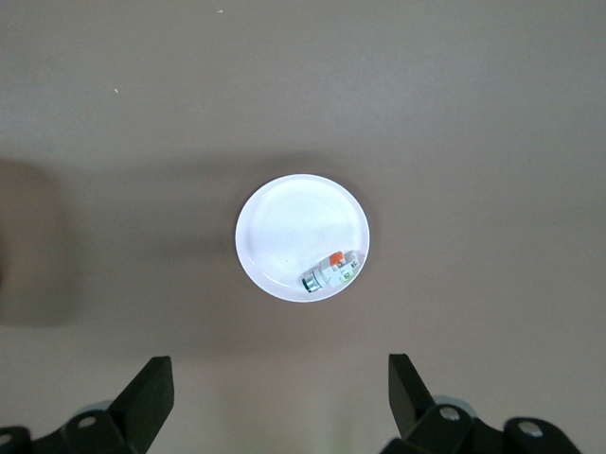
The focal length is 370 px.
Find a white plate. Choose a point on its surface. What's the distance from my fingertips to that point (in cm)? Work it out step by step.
Where the fingertips would meet: pixel (281, 361), depth ~ 16.4 cm
White plate: pixel (301, 218), depth ~ 50.8 cm
Ahead = object depth - fingertip depth = 50.8 - 16.4 = 34.4 cm
Right of the fingertips ~ 0.6 cm
Down from the fingertips ~ -7.4 cm
Straight-line distance = sqrt(ahead**2 + right**2 + down**2) = sqrt(34.4**2 + 0.6**2 + (-7.4)**2) = 35.2 cm
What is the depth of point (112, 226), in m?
0.520
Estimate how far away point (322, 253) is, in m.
0.523
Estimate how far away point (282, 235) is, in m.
0.517
